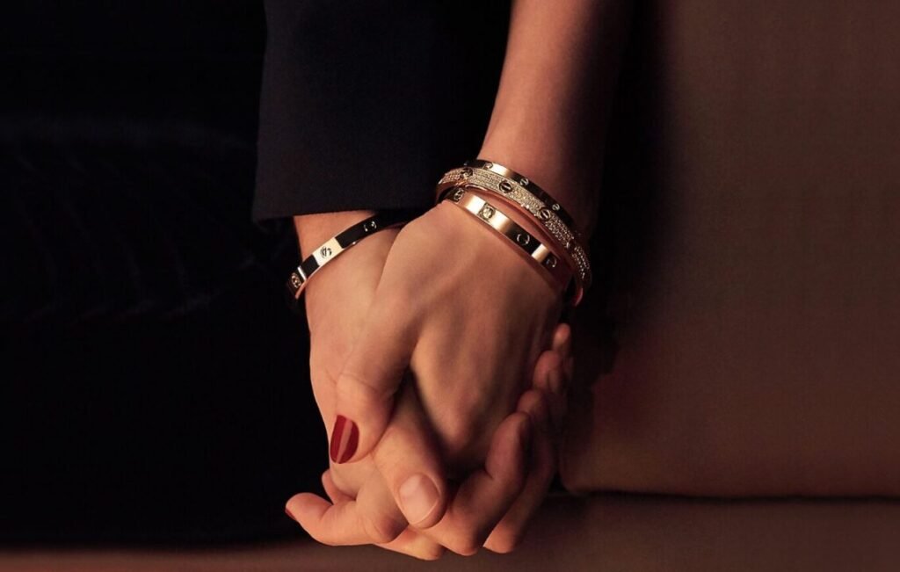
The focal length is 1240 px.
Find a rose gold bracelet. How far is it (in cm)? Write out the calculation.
Position in the image: (527, 203)
Edge pixels: (459, 167), (589, 257)
Apparent size = √((589 − 459)² + (257 − 167)²) = 158 px
True size ≈ 6.0 cm
Depth = focal length × true size ÷ apparent size = 1240 × 6.0 ÷ 158 = 47.1 cm
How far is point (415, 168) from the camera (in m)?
0.507
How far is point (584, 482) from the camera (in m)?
0.534
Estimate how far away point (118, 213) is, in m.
0.593
